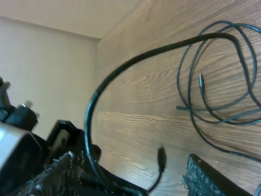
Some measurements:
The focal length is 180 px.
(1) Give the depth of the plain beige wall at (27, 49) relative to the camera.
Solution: 810 millimeters
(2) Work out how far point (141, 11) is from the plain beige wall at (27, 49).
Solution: 560 millimeters
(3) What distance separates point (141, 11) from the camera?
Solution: 580 millimeters
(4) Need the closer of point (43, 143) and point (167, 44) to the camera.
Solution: point (43, 143)
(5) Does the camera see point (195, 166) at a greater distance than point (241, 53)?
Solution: nope
